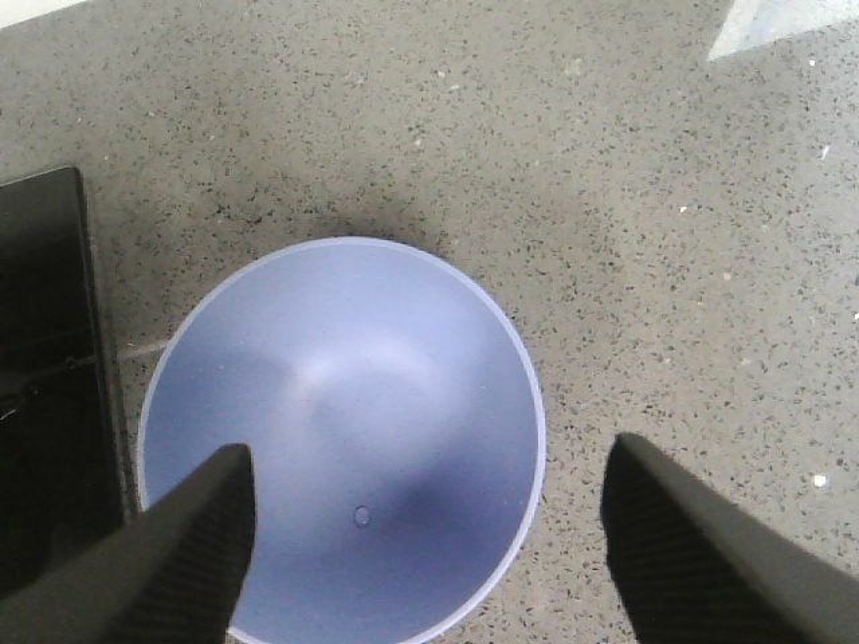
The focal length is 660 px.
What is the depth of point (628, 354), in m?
0.305
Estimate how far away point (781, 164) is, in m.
0.322
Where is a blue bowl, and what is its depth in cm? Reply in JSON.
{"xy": [373, 381], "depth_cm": 30.6}
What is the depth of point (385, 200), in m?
0.340
